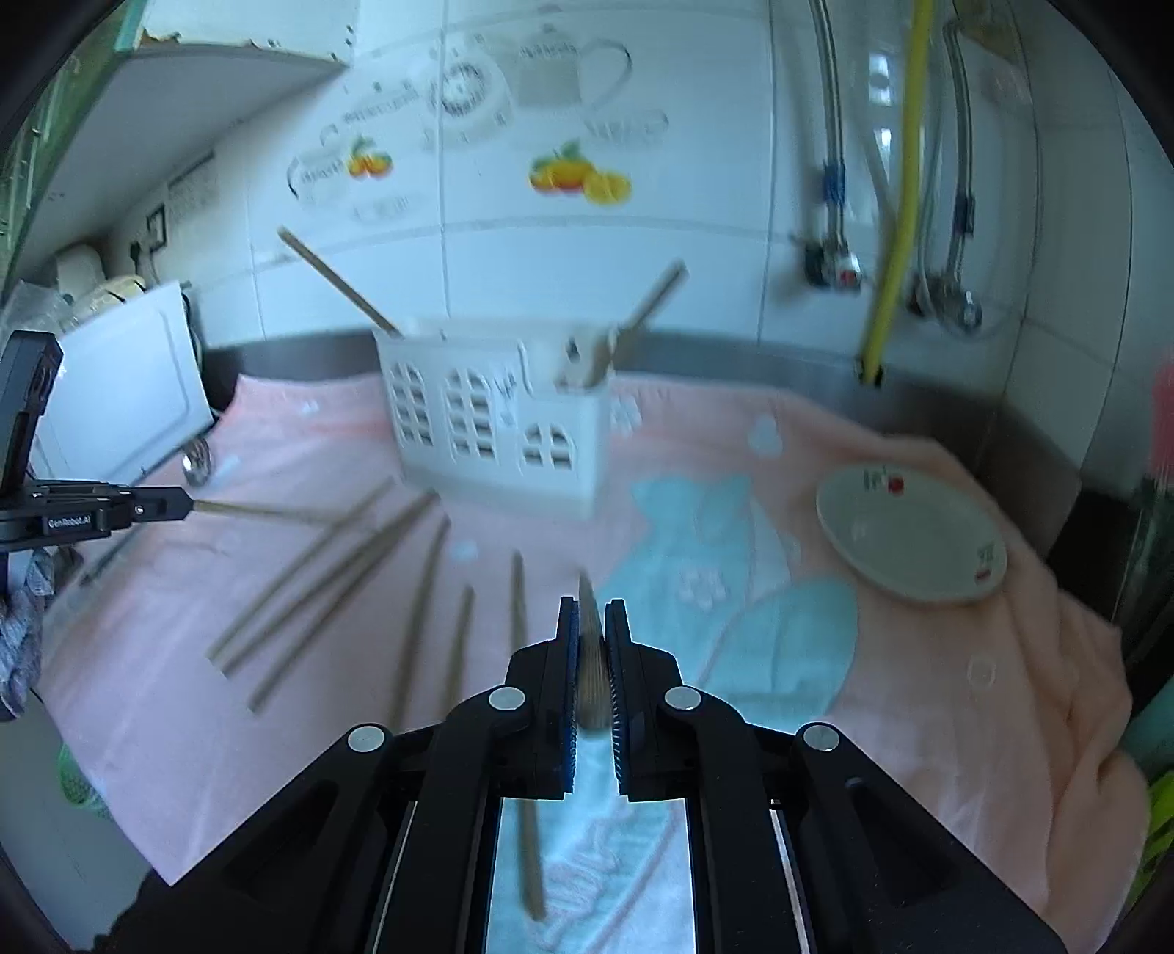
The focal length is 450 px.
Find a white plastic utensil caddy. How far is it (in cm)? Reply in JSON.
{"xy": [486, 428], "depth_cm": 33.4}
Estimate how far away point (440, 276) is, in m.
0.433
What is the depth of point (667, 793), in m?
0.062
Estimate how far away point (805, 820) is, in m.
0.047
